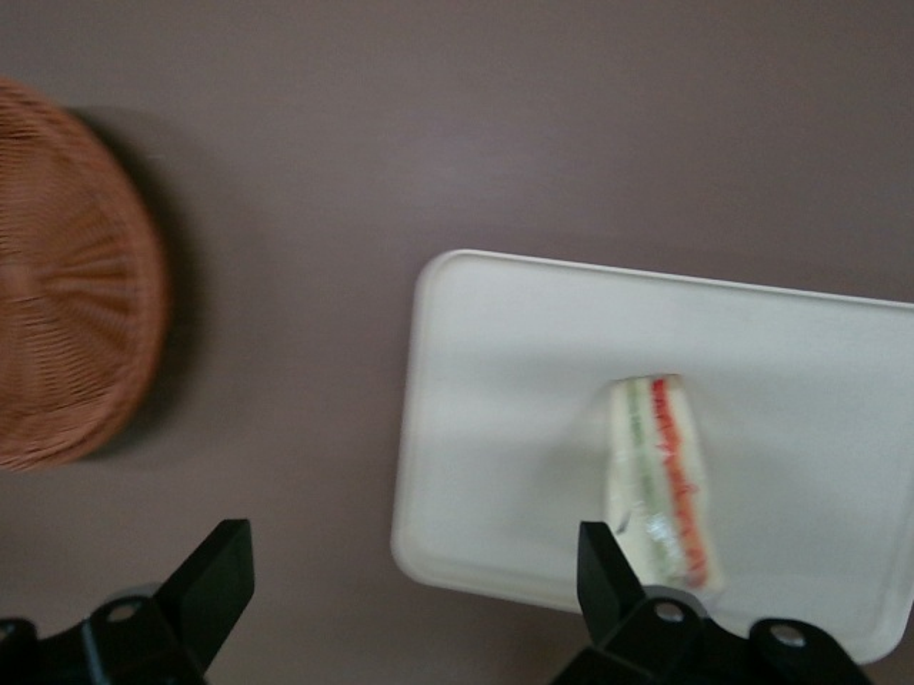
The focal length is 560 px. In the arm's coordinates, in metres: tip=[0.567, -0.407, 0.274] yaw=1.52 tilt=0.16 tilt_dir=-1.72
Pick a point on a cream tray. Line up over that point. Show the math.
Cream tray: pixel (514, 371)
Going straight down, the gripper lands at: (496, 368)
Offset right in the image ≈ 0.013 m
Offset up in the image ≈ -0.002 m
Image right, in the arm's axes = (cos(yaw), sin(yaw)) = (cos(1.52), sin(1.52)) = (0.051, 0.999)
Image up, in the arm's axes = (-sin(yaw), cos(yaw)) = (-0.999, 0.051)
Move = offset right × image right + offset up × image up = 0.013 × (0.051, 0.999) + (-0.002) × (-0.999, 0.051) = (0.003, 0.013) m
Target = tip + move = (0.567, -0.407) + (0.003, 0.013) = (0.570, -0.394) m
Distance to move = √(0.003² + 0.013²) = 0.013 m
Lined up already (within 0.02 m)? 0.013 < 0.02, so yes
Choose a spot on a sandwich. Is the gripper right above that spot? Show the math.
Sandwich: pixel (660, 478)
Going straight down, the gripper lands at: (496, 368)
Offset right in the image ≈ 0.114 m
Offset up in the image ≈ -0.066 m
Image right, in the arm's axes = (cos(yaw), sin(yaw)) = (cos(1.52), sin(1.52)) = (0.051, 0.999)
Image up, in the arm's axes = (-sin(yaw), cos(yaw)) = (-0.999, 0.051)
Move = offset right × image right + offset up × image up = 0.114 × (0.051, 0.999) + (-0.066) × (-0.999, 0.051) = (0.072, 0.111) m
Target = tip + move = (0.567, -0.407) + (0.072, 0.111) = (0.639, -0.296) m
Distance to move = √(0.072² + 0.111²) = 0.132 m
Lined up (within 0.02 m)? 0.132 ≥ 0.02, so no
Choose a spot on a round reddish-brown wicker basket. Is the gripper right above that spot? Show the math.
Round reddish-brown wicker basket: pixel (64, 343)
Going straight down, the gripper lands at: (496, 368)
Offset right in the image ≈ -0.355 m
Offset up in the image ≈ 0.016 m
Image right, in the arm's axes = (cos(yaw), sin(yaw)) = (cos(1.52), sin(1.52)) = (0.051, 0.999)
Image up, in the arm's axes = (-sin(yaw), cos(yaw)) = (-0.999, 0.051)
Move = offset right × image right + offset up × image up = -0.355 × (0.051, 0.999) + 0.016 × (-0.999, 0.051) = (-0.034, -0.354) m
Target = tip + move = (0.567, -0.407) + (-0.034, -0.354) = (0.533, -0.761) m
Distance to move = √((-0.034)² + (-0.354)²) = 0.356 m
Lined up (within 0.02 m)? 0.356 ≥ 0.02, so no
